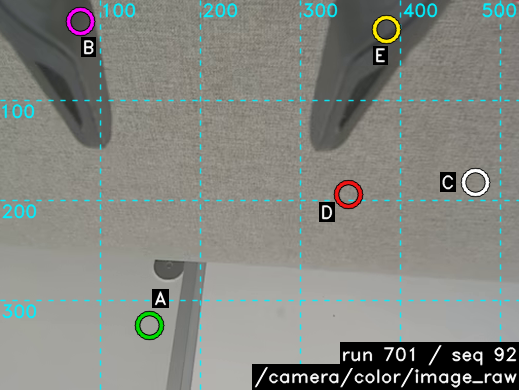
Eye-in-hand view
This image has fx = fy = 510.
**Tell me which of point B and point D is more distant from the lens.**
point D

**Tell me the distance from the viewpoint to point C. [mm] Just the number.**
294

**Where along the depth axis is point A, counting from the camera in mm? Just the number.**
669

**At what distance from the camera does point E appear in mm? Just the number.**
79

